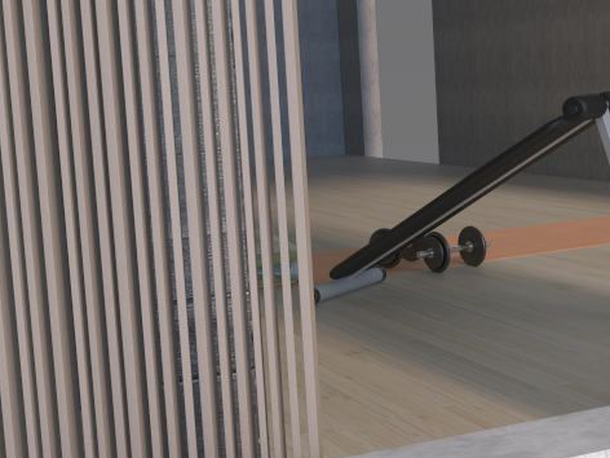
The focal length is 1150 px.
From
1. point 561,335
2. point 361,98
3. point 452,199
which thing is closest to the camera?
point 561,335

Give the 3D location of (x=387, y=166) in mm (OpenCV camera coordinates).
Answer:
(704, -541, 9905)

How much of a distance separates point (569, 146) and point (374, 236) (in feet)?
11.6

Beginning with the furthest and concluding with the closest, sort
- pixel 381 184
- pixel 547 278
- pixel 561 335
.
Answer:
pixel 381 184 > pixel 547 278 > pixel 561 335

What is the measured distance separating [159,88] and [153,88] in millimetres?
511

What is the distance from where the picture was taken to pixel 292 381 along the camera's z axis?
72.9 inches

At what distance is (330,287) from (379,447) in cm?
171

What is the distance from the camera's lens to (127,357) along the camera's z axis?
174 cm

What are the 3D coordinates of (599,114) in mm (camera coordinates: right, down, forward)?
(944, -368, 3722)

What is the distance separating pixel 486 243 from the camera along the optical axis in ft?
16.4

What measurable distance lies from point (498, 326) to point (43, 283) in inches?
93.7

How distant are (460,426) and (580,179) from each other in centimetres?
547

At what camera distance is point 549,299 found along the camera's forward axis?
13.8 ft

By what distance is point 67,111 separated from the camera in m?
1.69

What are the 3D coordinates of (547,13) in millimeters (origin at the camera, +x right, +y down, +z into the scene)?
(1713, -1525, 8168)

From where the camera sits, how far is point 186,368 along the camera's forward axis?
178 cm

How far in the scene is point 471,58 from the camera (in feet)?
30.1

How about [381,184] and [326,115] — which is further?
[326,115]

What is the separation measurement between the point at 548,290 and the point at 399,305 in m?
0.58

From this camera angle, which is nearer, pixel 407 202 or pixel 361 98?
pixel 407 202

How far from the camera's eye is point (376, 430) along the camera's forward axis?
2.84 metres

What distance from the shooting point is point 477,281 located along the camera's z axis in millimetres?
4624

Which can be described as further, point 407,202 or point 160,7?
point 407,202
